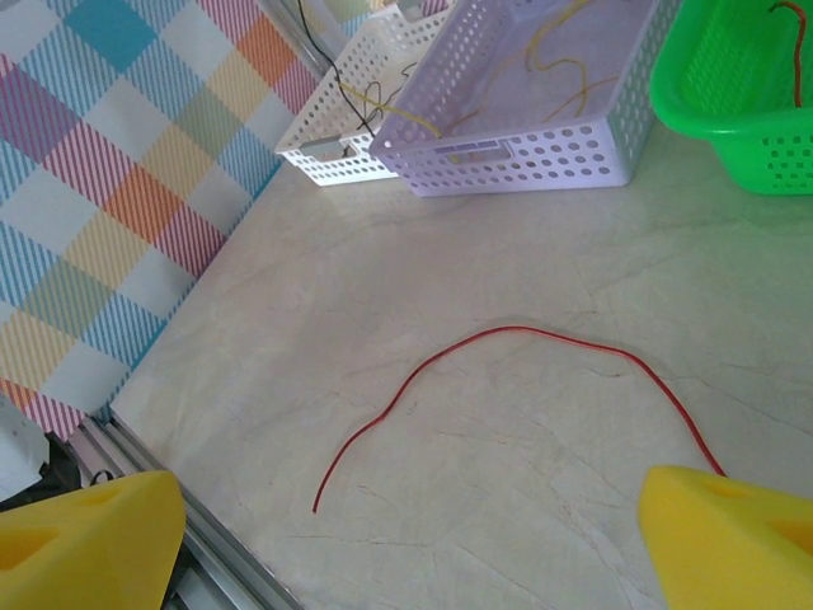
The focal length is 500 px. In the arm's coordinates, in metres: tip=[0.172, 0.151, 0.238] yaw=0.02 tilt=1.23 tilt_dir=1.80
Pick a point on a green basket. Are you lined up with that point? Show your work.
Green basket: pixel (724, 76)
Where the gripper would land if lowered straight down: below the picture
Gap right in the picture ≈ 0.160 m
Gap up in the picture ≈ 0.315 m
Picture right, in the arm's axes = (cos(yaw), sin(yaw)) = (cos(0.02), sin(0.02)) = (1.000, 0.020)
Picture up, in the arm's axes = (-sin(yaw), cos(yaw)) = (-0.020, 1.000)
Move = gap right × picture right + gap up × picture up = 0.160 × (1.000, 0.020) + 0.315 × (-0.020, 1.000) = (0.154, 0.318) m
New position = tip + move = (0.172, 0.151) + (0.154, 0.318) = (0.326, 0.469) m
Length of the move = √(0.154² + 0.318²) = 0.353 m
Lined up (within 0.02 m)? 0.353 ≥ 0.02, so no
